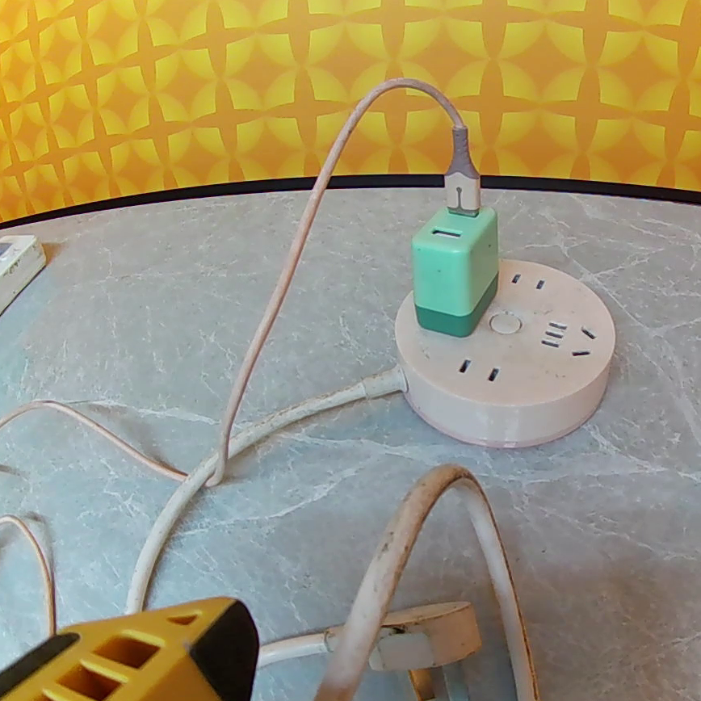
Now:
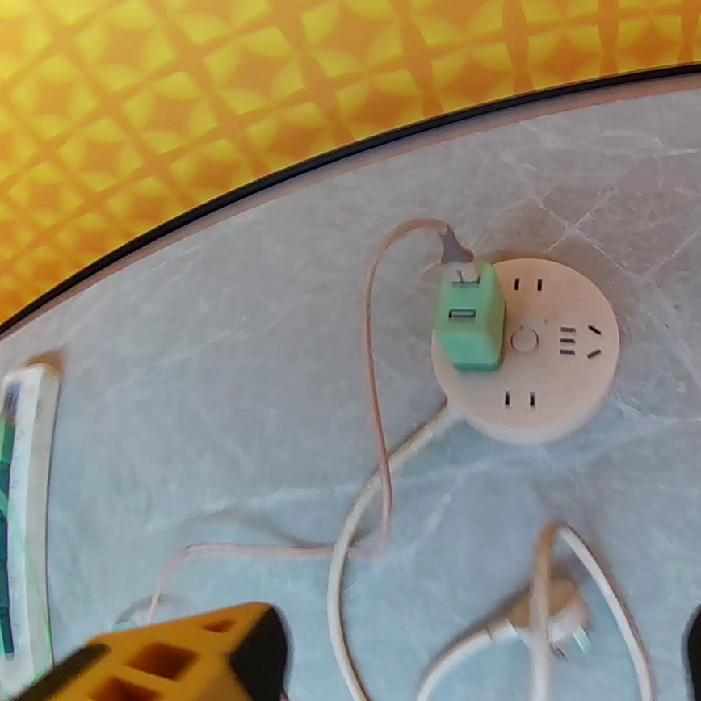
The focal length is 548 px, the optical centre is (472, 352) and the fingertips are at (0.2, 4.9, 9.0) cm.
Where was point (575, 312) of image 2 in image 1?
[571, 314]
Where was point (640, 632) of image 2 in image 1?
out of view
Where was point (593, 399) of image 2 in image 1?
[567, 396]
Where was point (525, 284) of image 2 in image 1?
[524, 281]
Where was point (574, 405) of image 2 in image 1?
[541, 392]
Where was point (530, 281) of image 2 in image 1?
[530, 279]
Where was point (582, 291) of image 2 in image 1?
[586, 299]
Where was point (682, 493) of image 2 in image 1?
[653, 551]
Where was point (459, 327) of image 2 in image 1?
[438, 240]
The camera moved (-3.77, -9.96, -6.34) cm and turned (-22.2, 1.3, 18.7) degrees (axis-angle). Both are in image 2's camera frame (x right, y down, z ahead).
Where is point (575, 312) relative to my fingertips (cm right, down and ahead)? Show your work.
Match in image 1: (571, 314)
Lens distortion: small
Corrected for the turn = (571, 314) rotated by (22.2, -1.3, -18.7) degrees = (513, 54)
Parallax in y = 54 - 312 = -258 px
Pixels from centre = 54 - 352 = -298 px
Depth = (focal length · move down - pixels from centre · move ahead) / parallax = (548 · (-9.96) - (-298) · (-6.34)) / (-258) = (-5458.08 - 1889.32) / (-258) = -7347.4 / (-258) = 28.5 cm
Right of the camera = (x - centre x) · depth / focal length = (575 - 472) · 28.5 / 548 = 5.4 cm
Down from the camera = (y - centre y) · depth / focal length = (312 - 352) · 28.5 / 548 = -2.1 cm
From the fingertips = (right, down, depth) - fingertips = (5.4, -2.1, 28.5) - (0.2, 4.9, 9.0) = (5.2, -7.0, 19.5) cm
Would the fingertips close on that exact spot? no
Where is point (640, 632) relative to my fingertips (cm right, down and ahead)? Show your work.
Match in image 1: out of view, so can't triangulate
Estimated depth ≈ 24.2 cm
Right of the camera ≈ 8.6 cm
Down from the camera ≈ 14.4 cm
From the fingertips = (right, down, depth) - fingertips = (8.6, 14.4, 24.2) - (0.2, 4.9, 9.0) = (8.4, 9.5, 15.2) cm
Would the fingertips close on that exact spot? no
